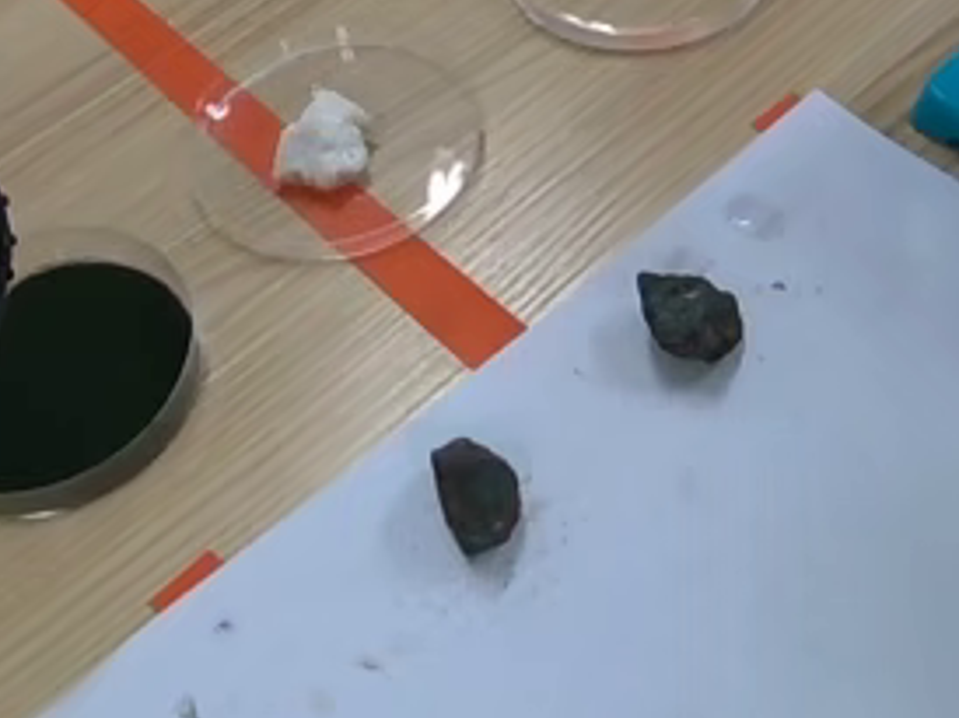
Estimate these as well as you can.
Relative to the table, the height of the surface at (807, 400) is 0.0 centimetres.
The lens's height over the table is 31.2 centimetres.
